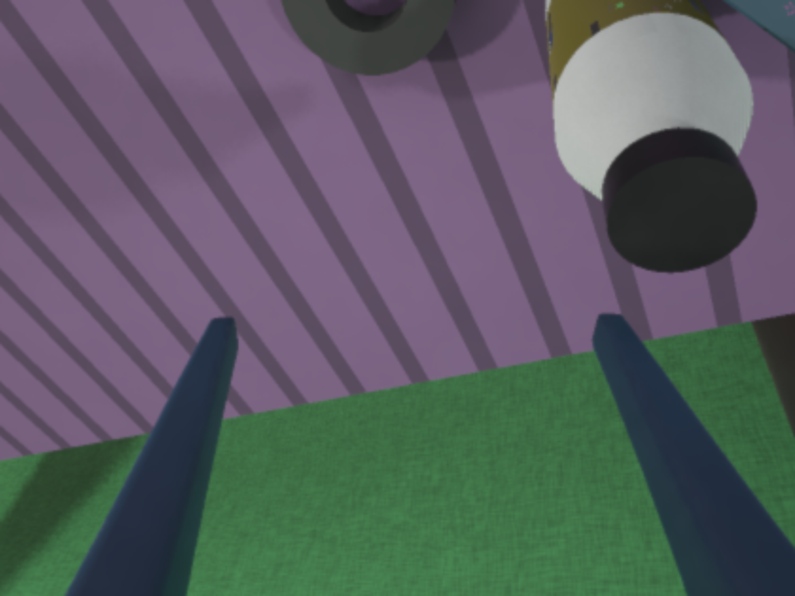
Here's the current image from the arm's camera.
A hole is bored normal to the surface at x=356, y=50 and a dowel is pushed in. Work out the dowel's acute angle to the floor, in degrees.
about 90°

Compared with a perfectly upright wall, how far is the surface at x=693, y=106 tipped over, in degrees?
about 22°

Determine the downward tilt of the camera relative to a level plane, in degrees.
about 48°

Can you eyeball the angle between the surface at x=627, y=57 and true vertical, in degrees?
about 22°

